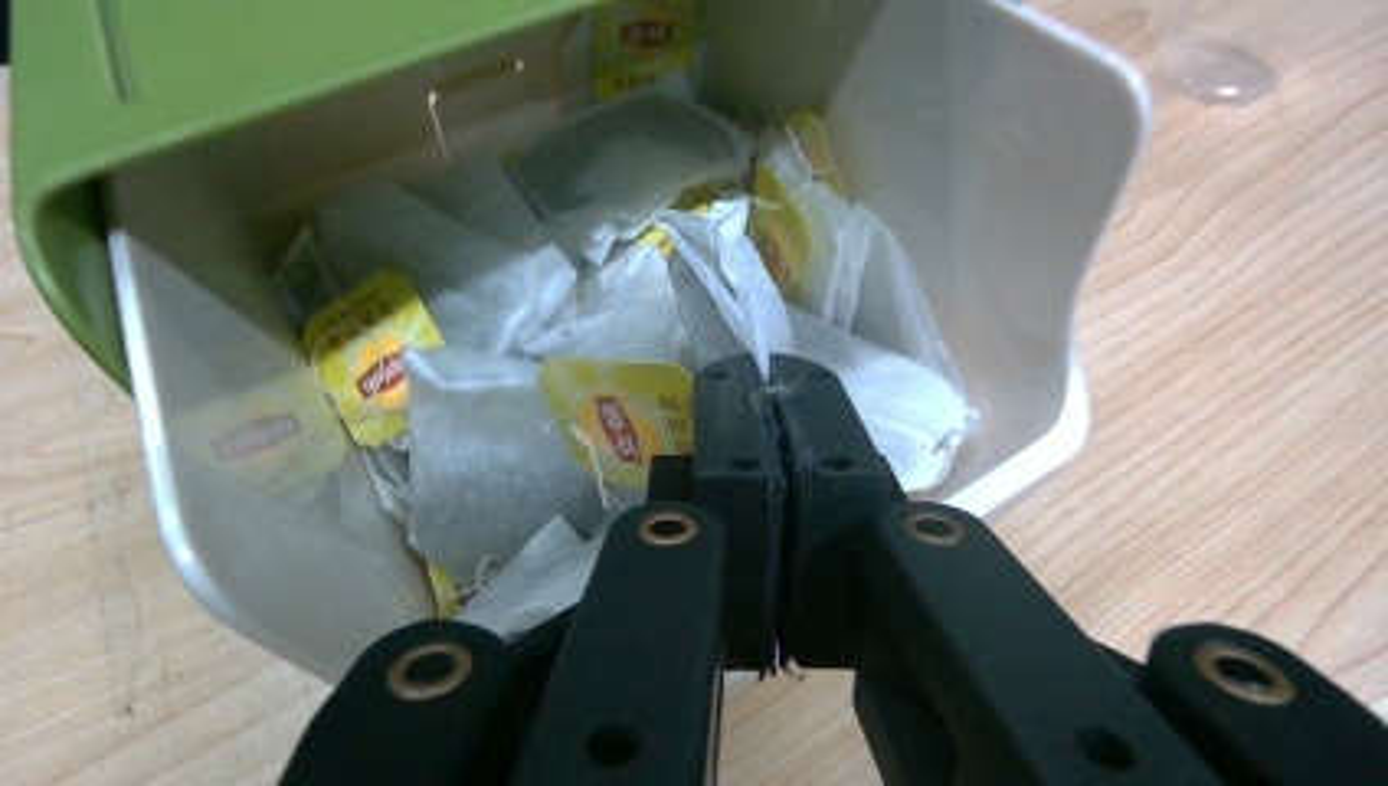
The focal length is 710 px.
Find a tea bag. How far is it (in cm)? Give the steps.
Location: (499, 479)
Opposite edges: (412, 462), (569, 459)
Size in pixels = sqrt((569 - 412)**2 + (462 - 459)**2) = 157 px
Physical size ~ 3.0 cm
Depth = focal length * physical size / size in pixels = 710 * 3.0 / 157 = 13.6 cm
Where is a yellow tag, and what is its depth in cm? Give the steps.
Location: (620, 401)
Opposite edges: (617, 361), (617, 483)
Size in pixels = 483 - 361 = 122 px
Physical size ~ 2.2 cm
Depth = focal length * physical size / size in pixels = 710 * 2.2 / 122 = 12.8 cm
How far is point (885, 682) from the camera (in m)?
0.075
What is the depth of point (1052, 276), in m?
0.129
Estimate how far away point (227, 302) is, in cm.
11.7
